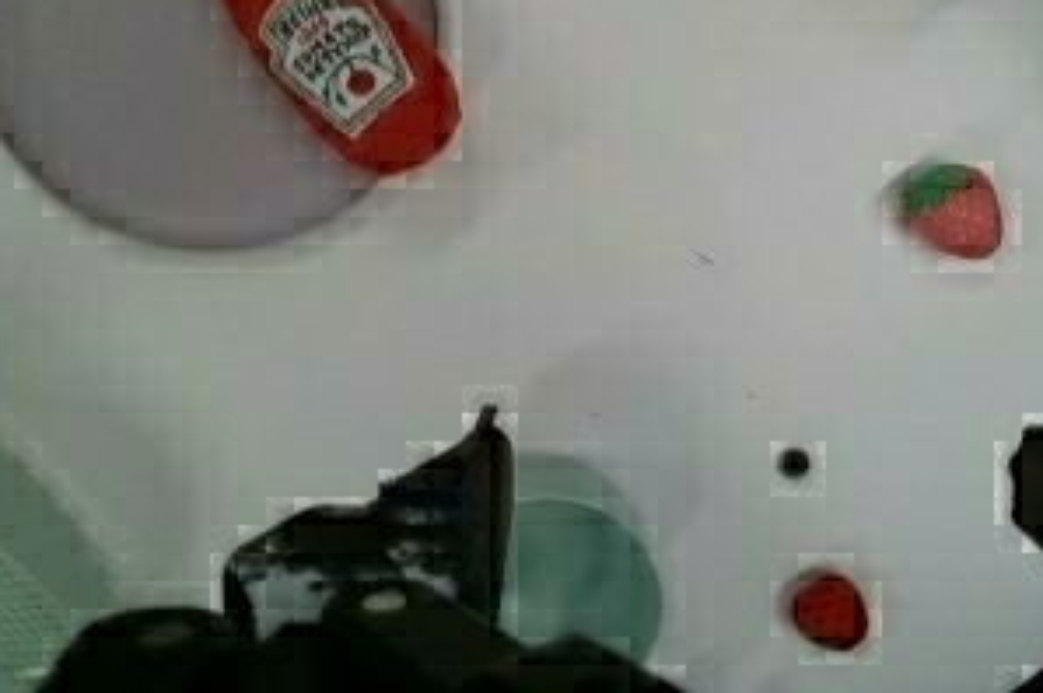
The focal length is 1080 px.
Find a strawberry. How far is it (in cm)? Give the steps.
Position in the image: (827, 610)
Endpoints: (809, 637), (856, 590)
Apparent size = √((856 - 809)² + (637 - 590)²) = 66 px
True size ≈ 3.5 cm
Depth = focal length × true size / apparent size = 1080 × 3.5 / 66 = 57.3 cm
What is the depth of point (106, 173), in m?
0.526
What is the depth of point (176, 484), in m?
0.549
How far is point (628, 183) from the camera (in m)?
0.559
